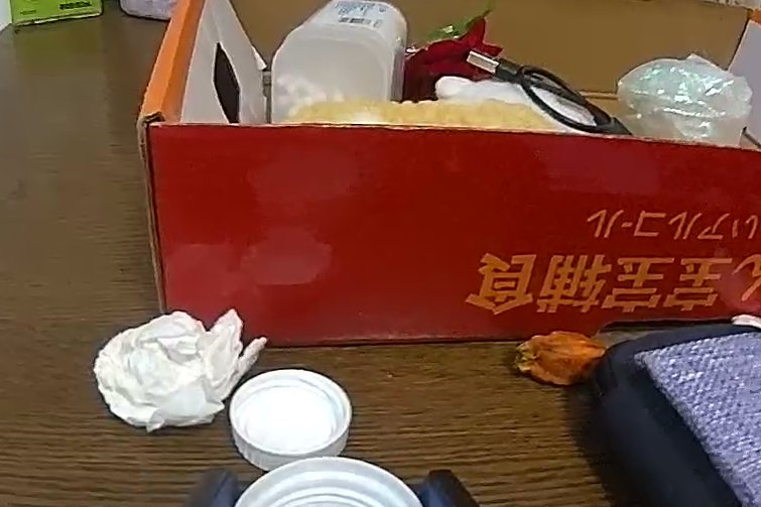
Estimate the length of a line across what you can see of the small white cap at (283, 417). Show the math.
Real size ≈ 3.1 cm
Endpoints: (230, 428), (351, 403)
Apparent size = √((351 − 230)² + (428 − 403)²) = 124 px
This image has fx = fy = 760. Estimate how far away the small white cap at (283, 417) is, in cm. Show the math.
Depth = focal length × real size / apparent size = 760 × 3.1 / 124 = 19.0 cm
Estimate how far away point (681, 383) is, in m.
0.16
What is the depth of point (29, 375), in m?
0.21
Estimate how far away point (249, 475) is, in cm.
18.3
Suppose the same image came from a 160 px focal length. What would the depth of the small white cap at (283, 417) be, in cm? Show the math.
Depth = focal length × real size / apparent size = 160 × 3.1 / 124 = 4.0 cm
